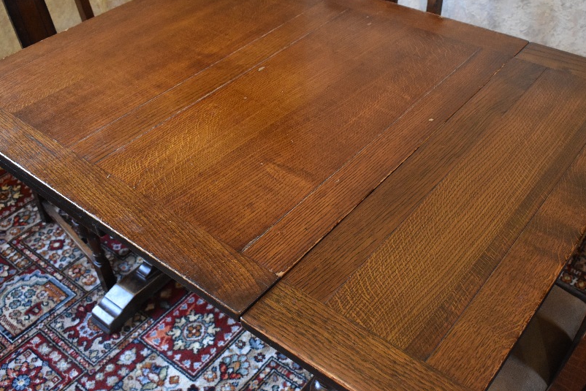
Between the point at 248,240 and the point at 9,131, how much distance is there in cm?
69

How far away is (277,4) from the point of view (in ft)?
6.07

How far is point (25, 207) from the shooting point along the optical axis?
231 centimetres

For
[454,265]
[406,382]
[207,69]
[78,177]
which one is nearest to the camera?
[406,382]

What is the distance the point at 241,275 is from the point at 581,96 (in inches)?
39.2

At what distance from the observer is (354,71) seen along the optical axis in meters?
1.53

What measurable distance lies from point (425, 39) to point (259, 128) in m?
0.64

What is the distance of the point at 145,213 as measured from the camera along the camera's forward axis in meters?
1.15

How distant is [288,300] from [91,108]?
76 centimetres

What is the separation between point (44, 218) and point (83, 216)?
114 cm

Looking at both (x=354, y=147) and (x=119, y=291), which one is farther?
(x=119, y=291)

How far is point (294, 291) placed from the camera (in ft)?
3.31

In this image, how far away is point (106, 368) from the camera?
1775 mm

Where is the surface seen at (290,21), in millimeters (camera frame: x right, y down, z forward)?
(-8, -533, 1753)

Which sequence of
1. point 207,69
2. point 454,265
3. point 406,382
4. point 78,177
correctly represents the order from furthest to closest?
1. point 207,69
2. point 78,177
3. point 454,265
4. point 406,382

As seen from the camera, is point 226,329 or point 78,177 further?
point 226,329

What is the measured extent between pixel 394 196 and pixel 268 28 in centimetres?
79

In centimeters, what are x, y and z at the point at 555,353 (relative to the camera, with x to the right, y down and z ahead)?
(57, 34, 125)

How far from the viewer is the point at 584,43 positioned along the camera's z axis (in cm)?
208

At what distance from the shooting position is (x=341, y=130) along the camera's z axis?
1331 millimetres

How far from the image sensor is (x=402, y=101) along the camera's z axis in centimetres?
141

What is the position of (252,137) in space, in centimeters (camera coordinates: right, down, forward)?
(-9, -13, 132)
